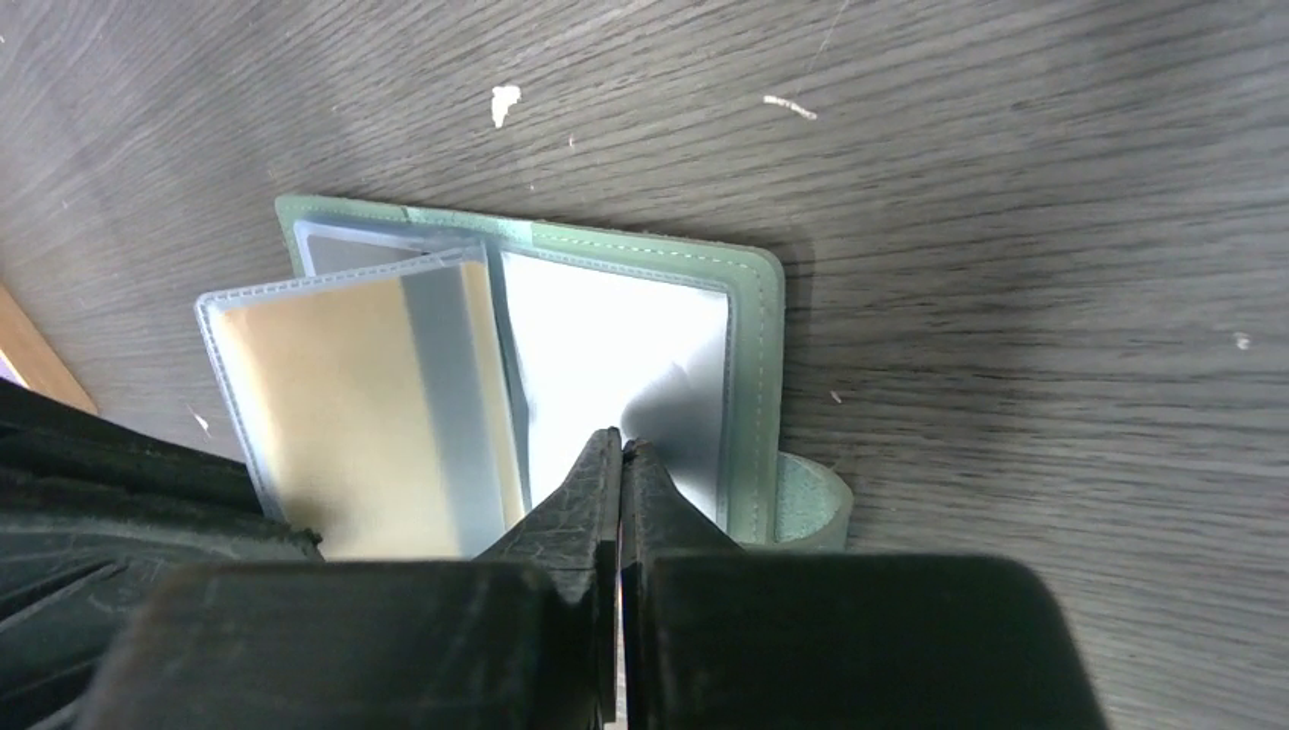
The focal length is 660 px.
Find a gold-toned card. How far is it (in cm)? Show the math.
Location: (351, 411)
Opposite edges: (243, 442), (505, 395)
Size in pixels = sqrt((505 - 243)^2 + (442 - 395)^2) = 266 px
True size ≈ 5.9 cm
Depth = focal length * true size / size in pixels = 660 * 5.9 / 266 = 14.6 cm
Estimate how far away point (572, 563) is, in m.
0.079
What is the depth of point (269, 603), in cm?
3.3
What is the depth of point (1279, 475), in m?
0.088
